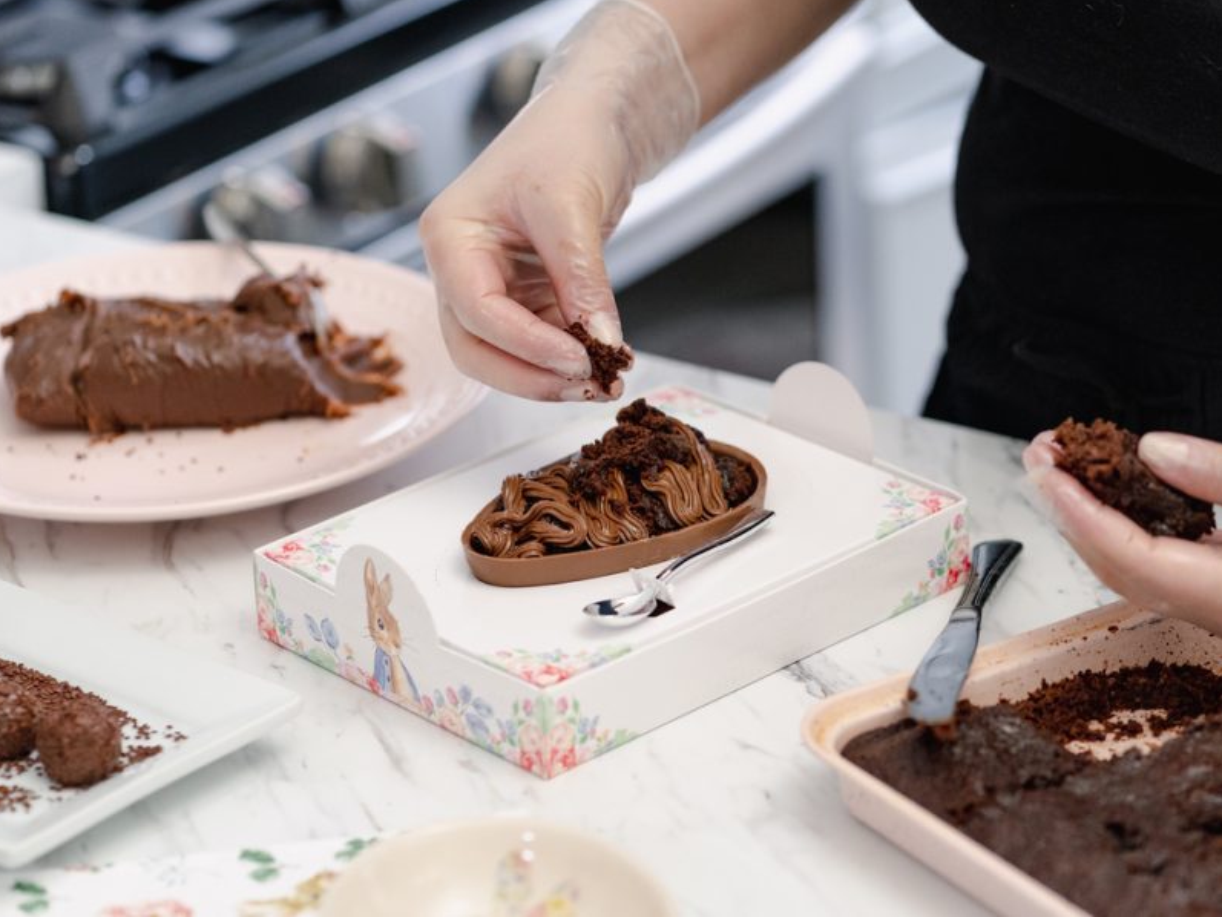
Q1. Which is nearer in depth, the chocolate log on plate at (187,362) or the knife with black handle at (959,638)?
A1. knife with black handle

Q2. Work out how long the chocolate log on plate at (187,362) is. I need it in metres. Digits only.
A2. 0.177

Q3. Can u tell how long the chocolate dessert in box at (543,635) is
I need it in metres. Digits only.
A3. 0.267

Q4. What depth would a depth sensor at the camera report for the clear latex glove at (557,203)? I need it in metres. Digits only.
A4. 1.157

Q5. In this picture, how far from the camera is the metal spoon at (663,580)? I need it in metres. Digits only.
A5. 1.043

